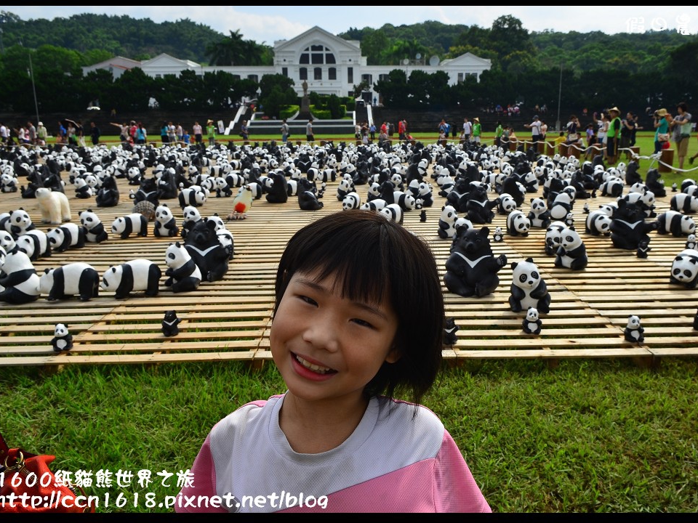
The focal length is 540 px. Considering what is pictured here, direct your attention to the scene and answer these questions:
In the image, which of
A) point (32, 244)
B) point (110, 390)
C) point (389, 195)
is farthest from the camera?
point (389, 195)

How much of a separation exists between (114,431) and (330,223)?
2.56 m

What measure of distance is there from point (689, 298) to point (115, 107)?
136 feet

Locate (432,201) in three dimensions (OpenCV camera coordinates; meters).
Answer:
(1.80, -1.28, 11.55)

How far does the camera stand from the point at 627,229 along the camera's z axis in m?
7.19

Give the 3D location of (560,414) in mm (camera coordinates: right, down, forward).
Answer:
(1406, 1019, 3579)

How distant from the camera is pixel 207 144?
3069 cm

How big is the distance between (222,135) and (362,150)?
20289 millimetres

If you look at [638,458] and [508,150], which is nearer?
[638,458]

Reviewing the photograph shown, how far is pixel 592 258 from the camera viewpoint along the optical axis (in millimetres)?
7035

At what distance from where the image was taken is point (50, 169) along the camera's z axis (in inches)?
592

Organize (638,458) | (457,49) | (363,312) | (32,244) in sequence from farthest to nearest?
1. (457,49)
2. (32,244)
3. (638,458)
4. (363,312)

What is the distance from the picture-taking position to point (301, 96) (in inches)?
2078

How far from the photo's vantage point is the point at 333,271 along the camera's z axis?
63.2 inches

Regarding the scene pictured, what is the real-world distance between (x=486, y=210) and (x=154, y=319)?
596cm

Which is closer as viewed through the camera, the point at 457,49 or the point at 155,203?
the point at 155,203

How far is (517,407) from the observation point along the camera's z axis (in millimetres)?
3652

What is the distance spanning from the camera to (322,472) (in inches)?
64.9

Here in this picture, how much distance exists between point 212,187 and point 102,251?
576cm

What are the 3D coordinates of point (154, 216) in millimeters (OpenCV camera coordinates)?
(-3529, -825, 9892)

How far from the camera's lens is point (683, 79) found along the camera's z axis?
3864cm

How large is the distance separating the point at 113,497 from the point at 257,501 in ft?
5.70

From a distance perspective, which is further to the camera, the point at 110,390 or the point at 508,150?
the point at 508,150
